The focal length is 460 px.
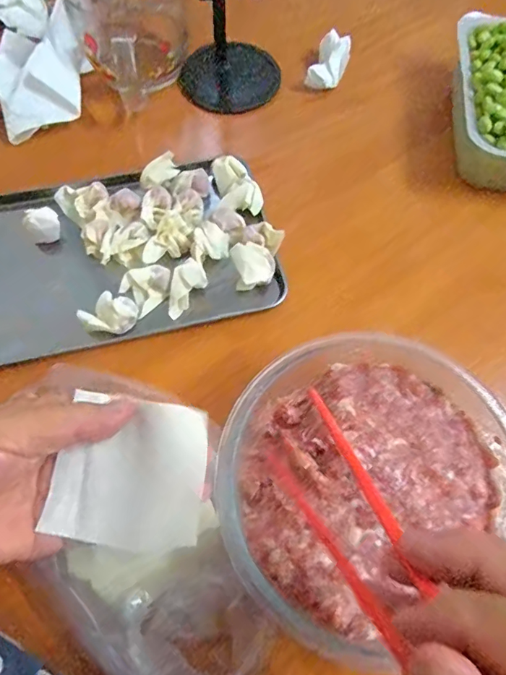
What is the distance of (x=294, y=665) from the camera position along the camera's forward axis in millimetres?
248

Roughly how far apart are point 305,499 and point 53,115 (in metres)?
0.393

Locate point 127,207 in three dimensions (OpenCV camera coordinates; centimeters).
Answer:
(-10.3, -10.7, 37.7)

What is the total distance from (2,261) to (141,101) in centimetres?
19.7

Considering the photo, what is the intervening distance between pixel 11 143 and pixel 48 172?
37 mm

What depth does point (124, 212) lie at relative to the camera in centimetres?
38.0

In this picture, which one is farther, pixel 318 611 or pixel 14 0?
pixel 14 0

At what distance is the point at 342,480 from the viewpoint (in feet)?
0.820

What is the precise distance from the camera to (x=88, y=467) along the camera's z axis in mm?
227

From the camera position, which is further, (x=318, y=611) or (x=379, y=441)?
(x=379, y=441)

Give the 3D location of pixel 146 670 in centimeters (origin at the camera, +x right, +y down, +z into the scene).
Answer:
(-5.6, 17.6, 24.4)

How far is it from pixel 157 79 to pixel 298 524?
407 mm

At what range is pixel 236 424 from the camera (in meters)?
0.253

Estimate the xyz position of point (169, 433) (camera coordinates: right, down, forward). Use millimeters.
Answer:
(-41, 47, 226)

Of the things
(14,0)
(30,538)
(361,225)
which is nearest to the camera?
(30,538)

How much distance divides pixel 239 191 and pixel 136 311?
0.441 feet

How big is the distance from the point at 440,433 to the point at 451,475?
0.024m

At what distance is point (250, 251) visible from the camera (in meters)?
0.348

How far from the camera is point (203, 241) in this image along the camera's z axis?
1.166 feet

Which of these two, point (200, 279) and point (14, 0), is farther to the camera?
point (14, 0)

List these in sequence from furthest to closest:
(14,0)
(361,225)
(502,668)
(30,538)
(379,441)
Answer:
(14,0) → (361,225) → (379,441) → (30,538) → (502,668)

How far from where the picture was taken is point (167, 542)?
8.75 inches

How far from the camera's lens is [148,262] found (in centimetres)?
35.7
